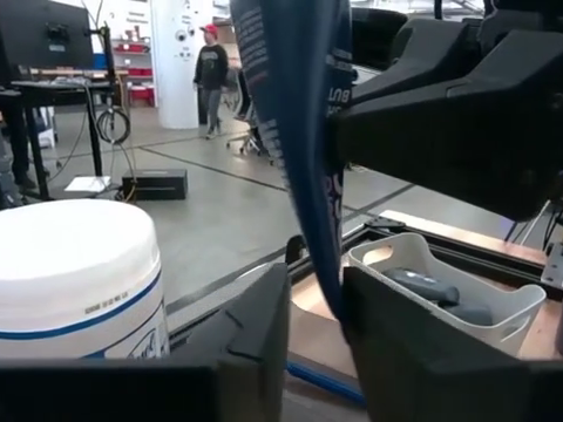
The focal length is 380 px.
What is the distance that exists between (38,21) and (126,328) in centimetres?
310.5

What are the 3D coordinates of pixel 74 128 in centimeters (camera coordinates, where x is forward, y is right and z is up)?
(427.9, -234.5, 93.5)

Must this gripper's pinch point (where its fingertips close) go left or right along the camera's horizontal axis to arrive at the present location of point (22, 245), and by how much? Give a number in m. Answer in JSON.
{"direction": "left", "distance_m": 0.140}

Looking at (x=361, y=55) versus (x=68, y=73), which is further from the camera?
(x=68, y=73)

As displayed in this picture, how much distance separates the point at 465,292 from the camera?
0.485 metres

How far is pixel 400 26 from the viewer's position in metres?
0.173

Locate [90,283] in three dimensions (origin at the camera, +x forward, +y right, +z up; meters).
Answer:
(0.182, -0.092, -0.035)

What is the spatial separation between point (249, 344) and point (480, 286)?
48.8 cm

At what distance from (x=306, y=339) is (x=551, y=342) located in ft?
0.979

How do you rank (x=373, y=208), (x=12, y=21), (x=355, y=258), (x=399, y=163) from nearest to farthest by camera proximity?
(x=399, y=163)
(x=355, y=258)
(x=12, y=21)
(x=373, y=208)

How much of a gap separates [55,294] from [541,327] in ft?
1.803

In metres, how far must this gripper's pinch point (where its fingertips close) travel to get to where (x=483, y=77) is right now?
0.082

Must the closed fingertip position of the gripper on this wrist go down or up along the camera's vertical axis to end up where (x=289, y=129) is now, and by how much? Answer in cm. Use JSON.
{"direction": "up", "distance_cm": 3.9}

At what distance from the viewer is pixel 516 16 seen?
14.0 cm

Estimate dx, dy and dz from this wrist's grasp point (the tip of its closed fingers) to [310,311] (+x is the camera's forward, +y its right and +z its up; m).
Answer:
(0.387, 0.027, -0.111)

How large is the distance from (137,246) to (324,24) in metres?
0.165

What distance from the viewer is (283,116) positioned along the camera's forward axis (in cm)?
8.6

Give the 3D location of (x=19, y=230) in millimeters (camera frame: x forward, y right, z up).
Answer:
(205, -143, -11)

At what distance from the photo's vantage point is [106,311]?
0.187 m

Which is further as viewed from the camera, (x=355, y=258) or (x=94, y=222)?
(x=355, y=258)

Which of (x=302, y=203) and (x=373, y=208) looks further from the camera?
(x=373, y=208)

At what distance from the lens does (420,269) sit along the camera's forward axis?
1.751ft

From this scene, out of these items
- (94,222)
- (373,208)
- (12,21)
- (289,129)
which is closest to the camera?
(289,129)

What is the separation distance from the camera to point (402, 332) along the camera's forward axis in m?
0.067

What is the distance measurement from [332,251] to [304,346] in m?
0.370

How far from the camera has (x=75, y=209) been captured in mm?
235

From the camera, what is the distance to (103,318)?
0.187 m
